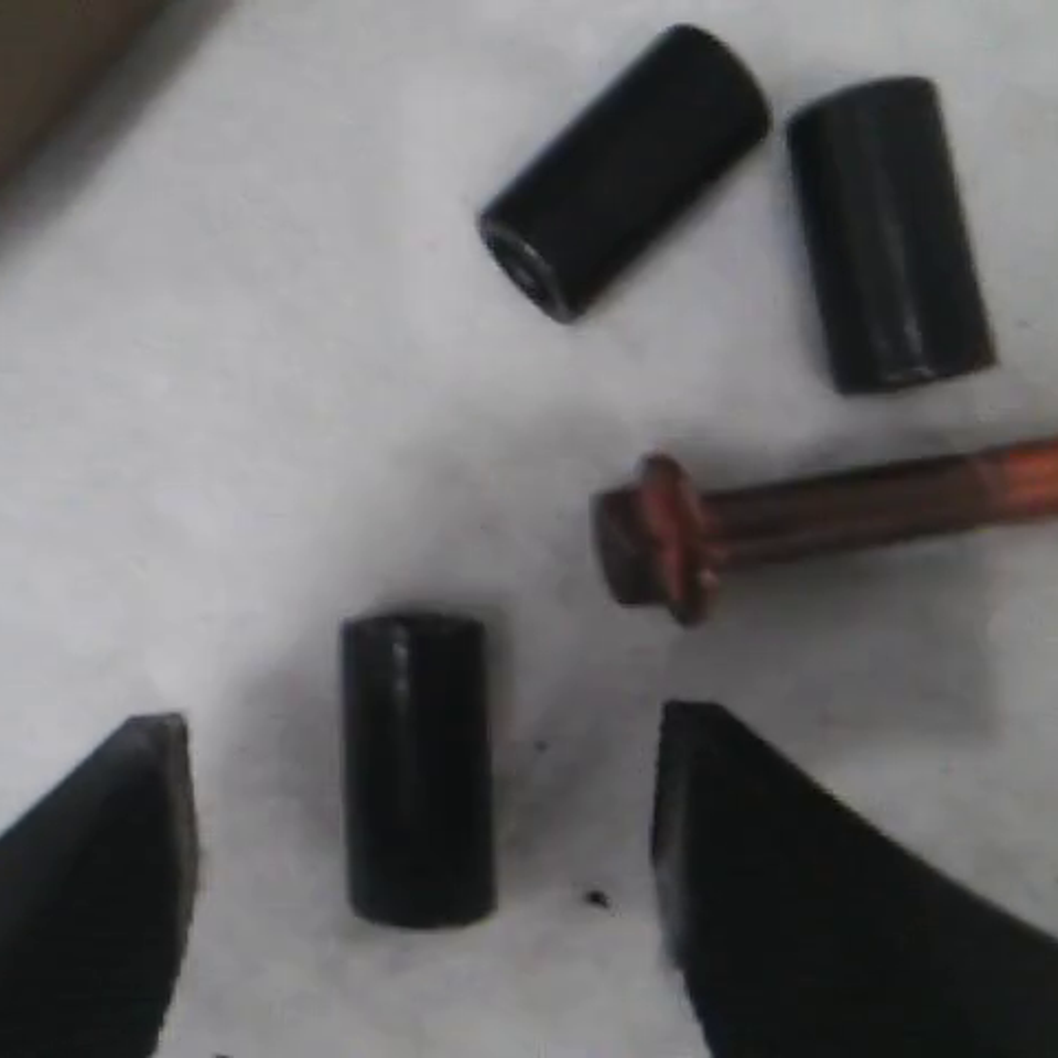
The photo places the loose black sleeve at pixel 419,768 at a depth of 13.0 cm.
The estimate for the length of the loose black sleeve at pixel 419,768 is 3.8 cm.
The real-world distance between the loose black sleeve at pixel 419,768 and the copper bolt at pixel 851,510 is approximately 6.4 cm.
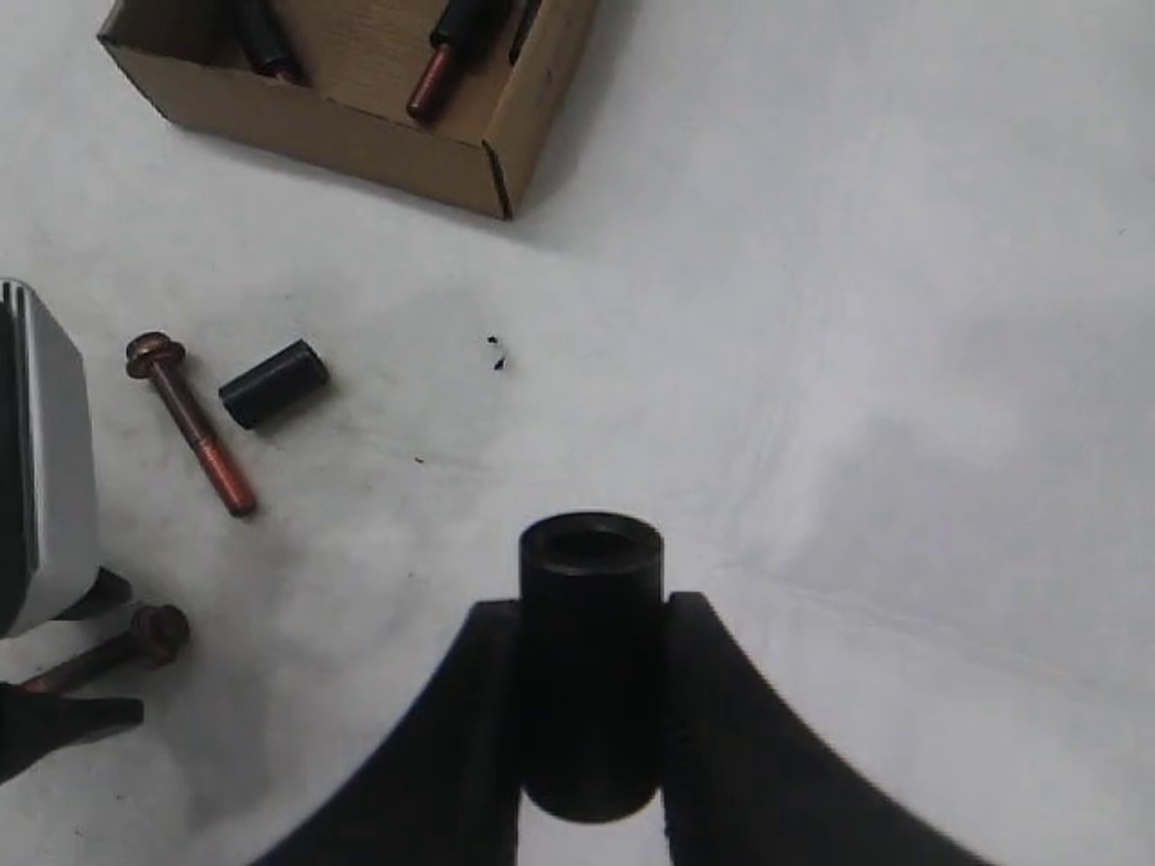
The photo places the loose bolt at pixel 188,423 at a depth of 31.1 cm.
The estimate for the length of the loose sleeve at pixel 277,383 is 3.7 cm.
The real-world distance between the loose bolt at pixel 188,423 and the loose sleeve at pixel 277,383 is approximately 3.3 cm.
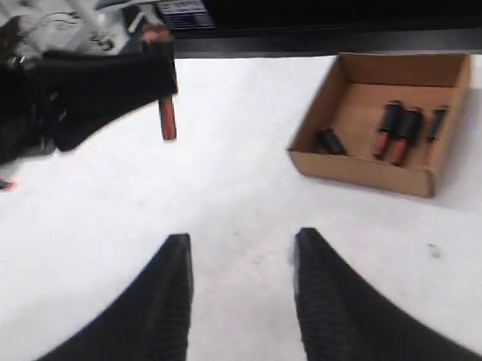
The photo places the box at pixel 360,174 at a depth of 46.2 cm.
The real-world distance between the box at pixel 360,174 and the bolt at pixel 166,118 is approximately 27.3 cm.
